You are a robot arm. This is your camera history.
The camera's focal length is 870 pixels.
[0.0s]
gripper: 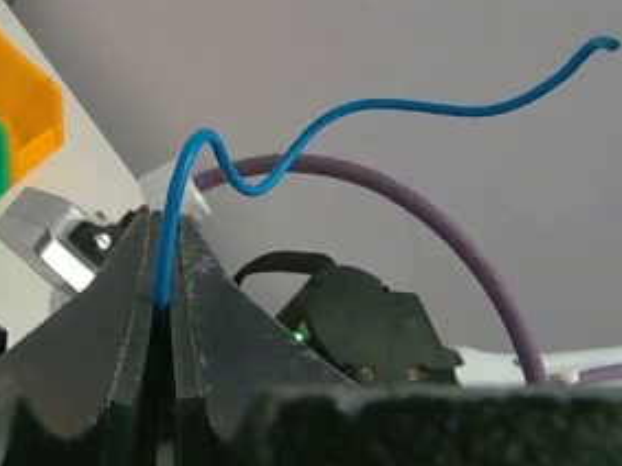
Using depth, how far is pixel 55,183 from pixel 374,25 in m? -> 0.380
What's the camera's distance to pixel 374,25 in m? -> 0.912
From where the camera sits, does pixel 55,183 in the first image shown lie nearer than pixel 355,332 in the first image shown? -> nope
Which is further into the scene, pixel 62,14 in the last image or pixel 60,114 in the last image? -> pixel 62,14 in the last image
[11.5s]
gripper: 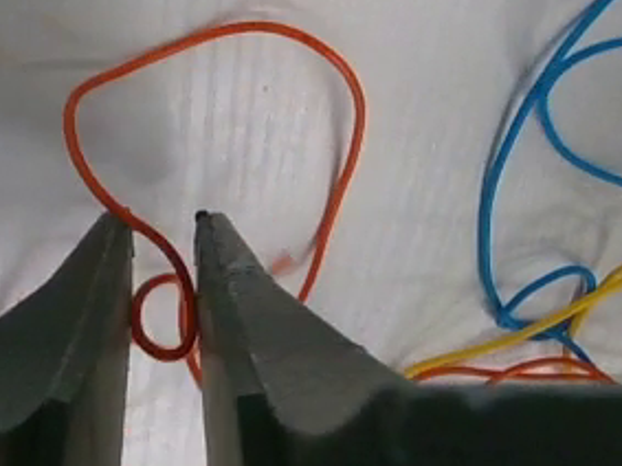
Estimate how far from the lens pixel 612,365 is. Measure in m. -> 0.226
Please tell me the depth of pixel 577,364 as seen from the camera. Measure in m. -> 0.217
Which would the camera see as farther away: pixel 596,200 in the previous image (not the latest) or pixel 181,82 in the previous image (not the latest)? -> pixel 181,82 in the previous image (not the latest)
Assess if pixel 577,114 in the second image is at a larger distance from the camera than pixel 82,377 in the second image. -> yep
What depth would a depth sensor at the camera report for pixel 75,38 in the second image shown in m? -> 0.139
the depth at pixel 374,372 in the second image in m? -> 0.083
